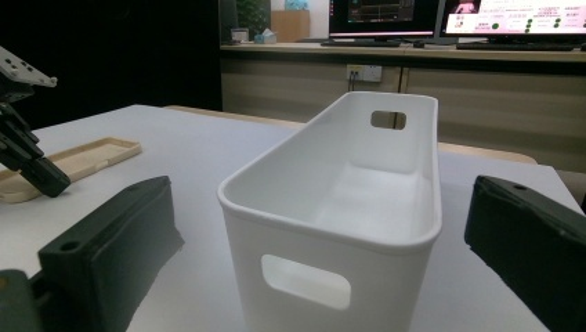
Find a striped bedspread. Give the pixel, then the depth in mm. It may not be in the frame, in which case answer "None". None
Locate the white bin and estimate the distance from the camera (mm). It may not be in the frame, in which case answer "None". (346, 194), 325 mm
